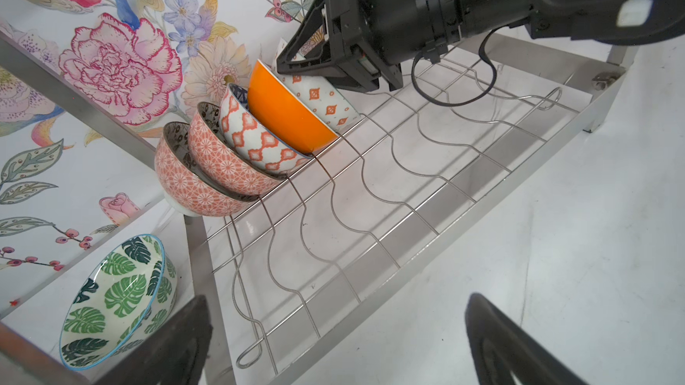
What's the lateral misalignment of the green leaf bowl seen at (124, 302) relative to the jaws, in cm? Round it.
Left: 26 centimetres
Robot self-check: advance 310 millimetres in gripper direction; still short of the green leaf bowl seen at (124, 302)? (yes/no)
No
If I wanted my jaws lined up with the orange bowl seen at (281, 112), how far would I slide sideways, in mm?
Left: 52 millimetres
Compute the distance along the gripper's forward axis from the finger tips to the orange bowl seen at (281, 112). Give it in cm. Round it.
17 centimetres
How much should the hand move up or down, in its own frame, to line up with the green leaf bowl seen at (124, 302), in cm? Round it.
Down: 20 centimetres
